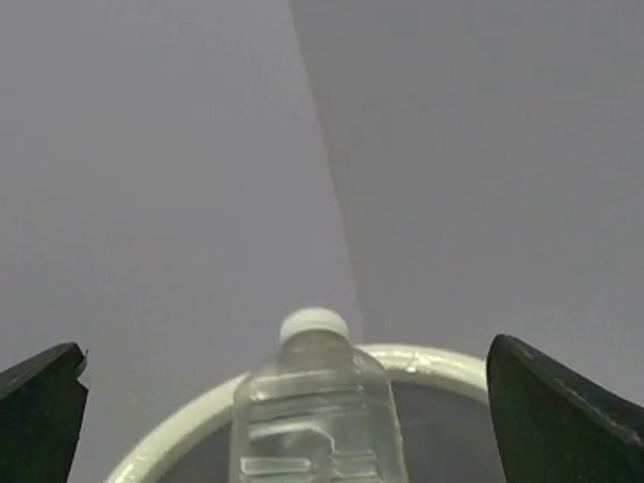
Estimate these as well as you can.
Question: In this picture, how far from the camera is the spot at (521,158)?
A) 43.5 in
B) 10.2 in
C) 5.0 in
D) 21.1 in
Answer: D

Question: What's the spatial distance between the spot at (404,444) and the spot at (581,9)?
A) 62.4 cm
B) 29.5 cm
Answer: B

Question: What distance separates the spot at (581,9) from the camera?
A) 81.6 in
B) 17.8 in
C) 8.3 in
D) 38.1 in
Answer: B

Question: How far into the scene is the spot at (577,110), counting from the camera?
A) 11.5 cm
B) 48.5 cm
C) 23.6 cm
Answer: B

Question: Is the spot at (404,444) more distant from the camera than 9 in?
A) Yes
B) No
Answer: A

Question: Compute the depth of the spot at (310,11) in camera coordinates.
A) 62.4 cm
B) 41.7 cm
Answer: A

